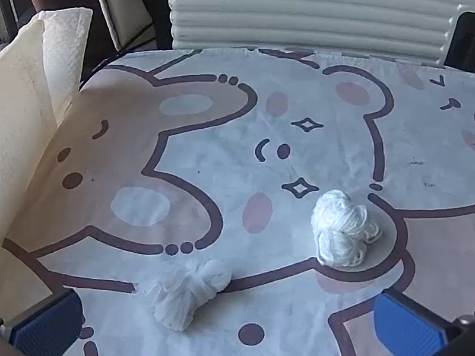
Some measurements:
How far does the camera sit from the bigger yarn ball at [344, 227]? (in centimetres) 36.1 cm.
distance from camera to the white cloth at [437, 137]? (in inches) 19.6 in.
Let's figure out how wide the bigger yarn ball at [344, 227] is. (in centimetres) 5.9 cm.
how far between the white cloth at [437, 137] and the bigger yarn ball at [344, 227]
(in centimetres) 23.3 cm.
